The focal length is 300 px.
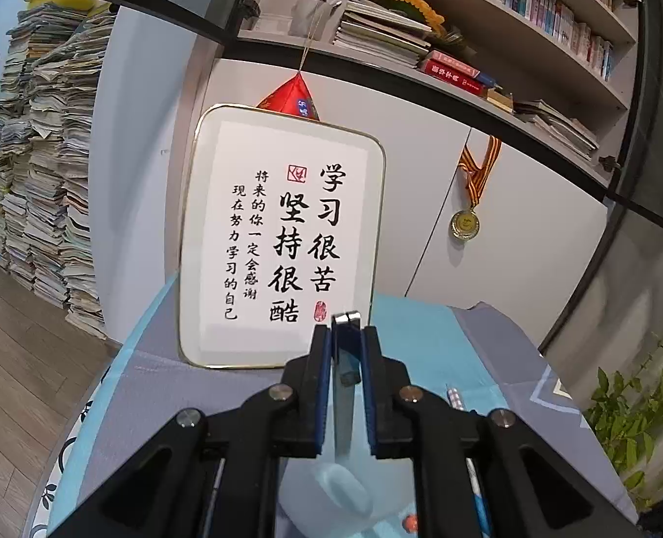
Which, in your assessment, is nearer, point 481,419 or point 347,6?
point 481,419

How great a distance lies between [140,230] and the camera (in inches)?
21.27

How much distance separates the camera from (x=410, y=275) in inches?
25.88

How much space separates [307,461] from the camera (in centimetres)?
20.2

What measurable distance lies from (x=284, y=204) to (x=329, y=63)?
0.387 metres

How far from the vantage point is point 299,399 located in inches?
3.13

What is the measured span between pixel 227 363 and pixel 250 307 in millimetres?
60

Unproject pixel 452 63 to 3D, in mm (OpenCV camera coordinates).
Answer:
(233, -405, 454)

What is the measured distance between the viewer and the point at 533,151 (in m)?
0.535

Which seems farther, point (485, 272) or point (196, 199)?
point (485, 272)

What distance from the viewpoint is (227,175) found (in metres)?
0.242

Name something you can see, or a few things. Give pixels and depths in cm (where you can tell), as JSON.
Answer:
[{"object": "bookshelf", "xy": [493, 19]}, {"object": "calligraphy plaque", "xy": [283, 234], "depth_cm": 26.9}]

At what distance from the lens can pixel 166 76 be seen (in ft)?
1.292

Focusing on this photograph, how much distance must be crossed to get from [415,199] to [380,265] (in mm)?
163

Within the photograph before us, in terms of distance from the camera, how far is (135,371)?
0.716ft

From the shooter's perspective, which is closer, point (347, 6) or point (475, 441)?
point (475, 441)

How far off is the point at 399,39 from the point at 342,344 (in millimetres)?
614

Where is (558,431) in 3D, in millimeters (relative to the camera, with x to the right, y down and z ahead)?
(288, 216, 261)
